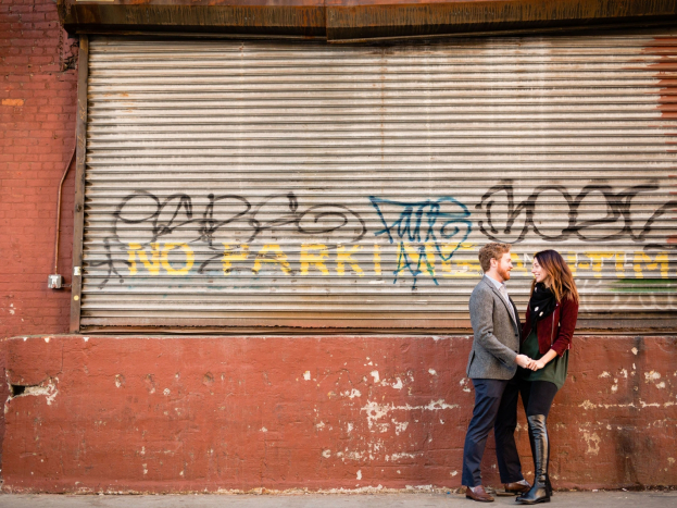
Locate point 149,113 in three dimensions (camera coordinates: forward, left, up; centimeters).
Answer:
(550, 179, 133)

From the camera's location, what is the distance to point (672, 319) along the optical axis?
5308 mm

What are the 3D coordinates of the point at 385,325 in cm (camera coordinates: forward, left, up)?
(529, -42, -65)

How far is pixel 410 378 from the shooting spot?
5.00 m

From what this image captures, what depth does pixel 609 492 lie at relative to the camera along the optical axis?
4923 mm

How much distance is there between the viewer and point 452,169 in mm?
5429

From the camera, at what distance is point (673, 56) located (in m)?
5.48

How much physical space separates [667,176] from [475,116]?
1834 mm

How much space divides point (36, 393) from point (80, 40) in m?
3.26

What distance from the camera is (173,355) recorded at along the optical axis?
16.4 ft

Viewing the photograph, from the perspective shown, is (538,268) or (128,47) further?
(128,47)

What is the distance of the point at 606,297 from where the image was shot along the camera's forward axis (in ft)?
17.5

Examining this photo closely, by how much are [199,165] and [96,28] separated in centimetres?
162

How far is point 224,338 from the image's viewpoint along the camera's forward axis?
5.04 metres

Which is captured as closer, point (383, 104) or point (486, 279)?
point (486, 279)

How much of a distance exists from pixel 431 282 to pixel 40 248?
3.73 meters

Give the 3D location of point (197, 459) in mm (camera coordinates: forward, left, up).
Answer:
(4945, 1201, -1747)

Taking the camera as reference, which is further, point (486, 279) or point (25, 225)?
point (25, 225)

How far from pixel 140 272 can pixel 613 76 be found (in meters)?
4.76

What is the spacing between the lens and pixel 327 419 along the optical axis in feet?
16.2

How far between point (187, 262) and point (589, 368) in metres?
3.67
